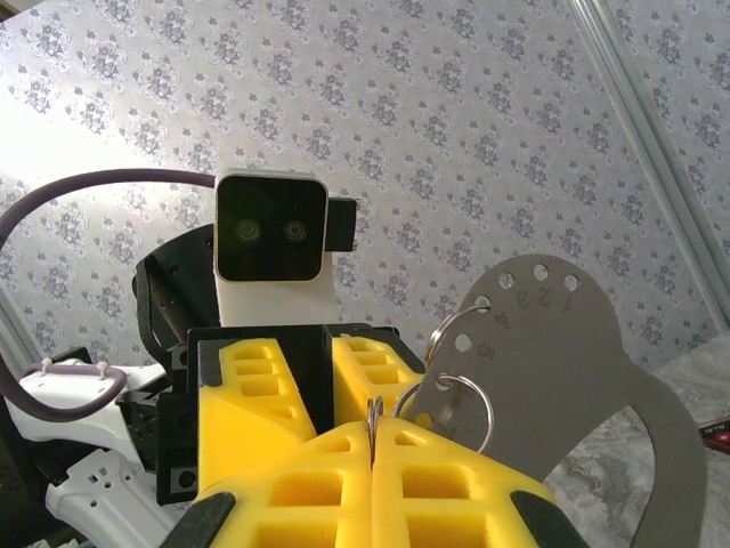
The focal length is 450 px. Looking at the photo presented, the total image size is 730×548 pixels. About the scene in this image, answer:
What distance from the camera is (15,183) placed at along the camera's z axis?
2.237 feet

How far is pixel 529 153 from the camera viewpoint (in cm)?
71.5

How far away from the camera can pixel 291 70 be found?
2.279ft

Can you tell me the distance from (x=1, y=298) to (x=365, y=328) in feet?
2.503

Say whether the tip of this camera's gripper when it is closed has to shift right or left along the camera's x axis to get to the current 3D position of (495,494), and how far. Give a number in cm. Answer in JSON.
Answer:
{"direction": "right", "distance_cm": 1.7}

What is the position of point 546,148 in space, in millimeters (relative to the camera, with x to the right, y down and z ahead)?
(291, -203, 716)

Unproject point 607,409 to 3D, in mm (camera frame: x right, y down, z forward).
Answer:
(58, 32, 106)

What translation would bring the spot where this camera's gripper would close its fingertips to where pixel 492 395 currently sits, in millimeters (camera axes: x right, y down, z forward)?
(30, -6, 15)

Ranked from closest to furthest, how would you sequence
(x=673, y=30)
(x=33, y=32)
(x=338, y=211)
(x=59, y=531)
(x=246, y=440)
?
(x=246, y=440) < (x=338, y=211) < (x=59, y=531) < (x=673, y=30) < (x=33, y=32)

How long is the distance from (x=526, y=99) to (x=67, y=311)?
2.629ft

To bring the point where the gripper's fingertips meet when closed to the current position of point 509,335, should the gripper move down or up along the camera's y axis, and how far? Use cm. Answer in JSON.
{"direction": "up", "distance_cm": 2.1}

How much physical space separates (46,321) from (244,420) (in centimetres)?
75.8

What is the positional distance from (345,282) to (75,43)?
555 mm

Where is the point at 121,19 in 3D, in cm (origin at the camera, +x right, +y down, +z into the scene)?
(-37.9, -39.4, 68.2)

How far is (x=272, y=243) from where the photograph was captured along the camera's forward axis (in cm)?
17.7

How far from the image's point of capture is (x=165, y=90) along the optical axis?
0.687 meters

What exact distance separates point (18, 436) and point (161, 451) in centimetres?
31.8

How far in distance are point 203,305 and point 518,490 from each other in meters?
0.205

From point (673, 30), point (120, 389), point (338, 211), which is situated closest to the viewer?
point (338, 211)

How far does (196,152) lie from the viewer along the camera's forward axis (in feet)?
2.268

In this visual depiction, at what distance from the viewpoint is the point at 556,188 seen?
719 mm

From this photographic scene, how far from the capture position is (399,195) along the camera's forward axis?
70.9 centimetres

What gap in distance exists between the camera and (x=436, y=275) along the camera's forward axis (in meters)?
0.716

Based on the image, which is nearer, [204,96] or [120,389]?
[120,389]

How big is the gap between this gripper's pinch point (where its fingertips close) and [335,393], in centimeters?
6.0

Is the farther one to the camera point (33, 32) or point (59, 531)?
point (33, 32)

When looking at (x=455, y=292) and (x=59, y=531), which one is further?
(x=455, y=292)
